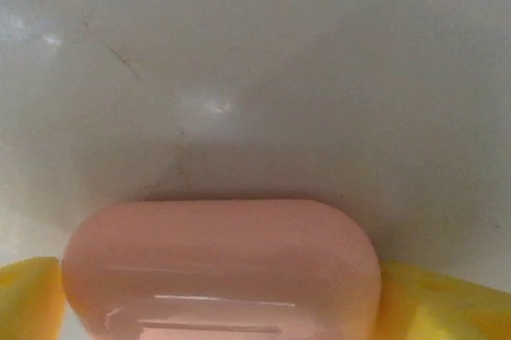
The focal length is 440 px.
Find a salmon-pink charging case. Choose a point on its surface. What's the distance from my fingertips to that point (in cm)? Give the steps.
Where the fingertips would meet: at (215, 279), depth ≈ 9.4 cm
Salmon-pink charging case: at (217, 292), depth ≈ 7.5 cm
Forward = object depth − fingertip depth = 7.5 − 9.4 = -1.9 cm
Right of the fingertips ≈ 0.0 cm
Down from the fingertips ≈ -0.4 cm
Distance = √(forward² + right² + down²) = √((-1.9)² + 0.0² + (-0.4)²) = 1.9 cm
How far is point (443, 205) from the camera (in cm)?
8.2
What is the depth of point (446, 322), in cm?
6.5
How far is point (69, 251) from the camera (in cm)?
8.3
